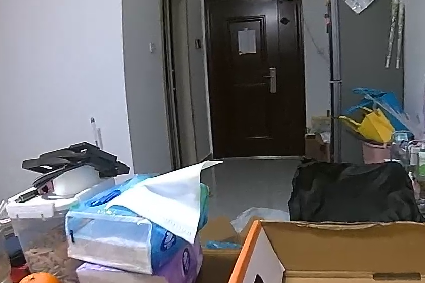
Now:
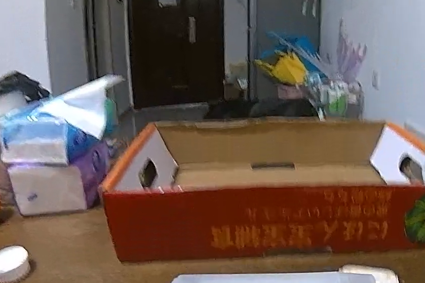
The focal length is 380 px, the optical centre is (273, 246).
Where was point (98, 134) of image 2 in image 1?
[189, 235]
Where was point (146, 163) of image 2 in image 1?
[254, 282]
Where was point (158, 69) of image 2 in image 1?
[239, 118]
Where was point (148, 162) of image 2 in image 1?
[256, 279]
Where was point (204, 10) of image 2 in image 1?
[284, 60]
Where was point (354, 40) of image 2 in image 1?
out of view
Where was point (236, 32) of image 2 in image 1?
[317, 84]
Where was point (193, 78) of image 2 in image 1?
[274, 129]
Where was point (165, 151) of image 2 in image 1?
[272, 256]
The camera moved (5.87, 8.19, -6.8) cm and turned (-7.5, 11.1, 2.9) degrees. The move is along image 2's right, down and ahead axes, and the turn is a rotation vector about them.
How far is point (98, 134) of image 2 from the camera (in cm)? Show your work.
Match in image 1: (189, 235)
Lens distortion: too large to triangulate
Depth by eye ≈ 39.2 cm
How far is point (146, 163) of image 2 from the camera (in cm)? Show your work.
Match in image 1: (254, 282)
Lens distortion: too large to triangulate
Depth by eye ≈ 39.5 cm
